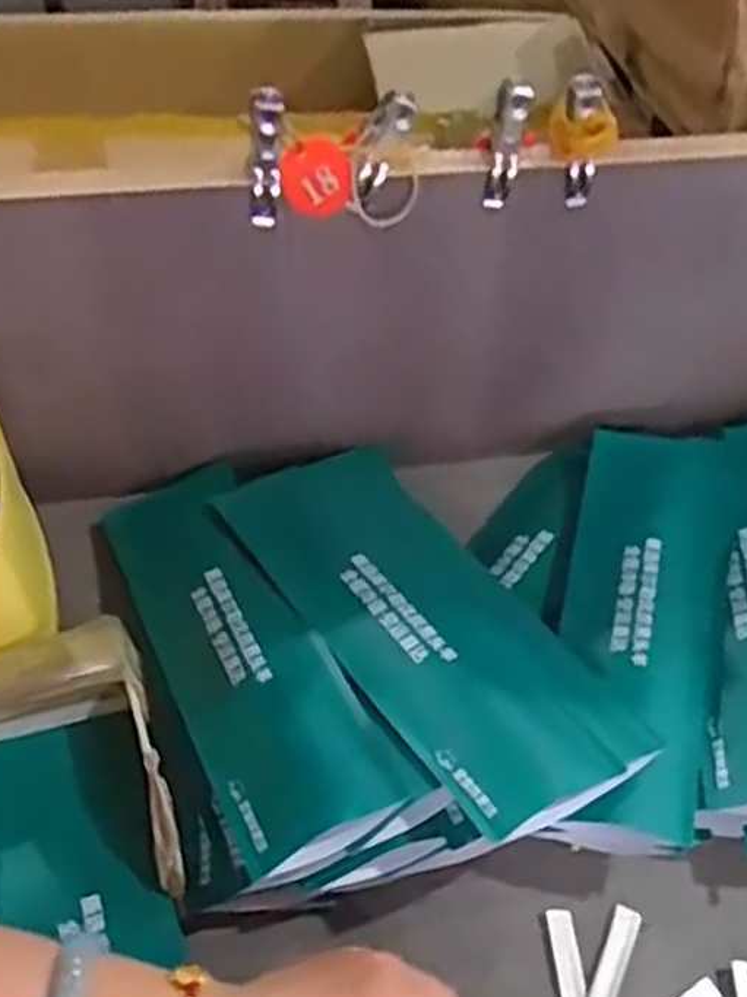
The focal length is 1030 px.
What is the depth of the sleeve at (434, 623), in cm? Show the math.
Opposite edges: (295, 465), (583, 807)
Physical span ≈ 23.7 cm
Apparent span = √((583 - 295)² + (807 - 465)²) = 447 px
Distance = focal length × physical span / apparent span = 1030 × 23.7 / 447 = 54.6 cm
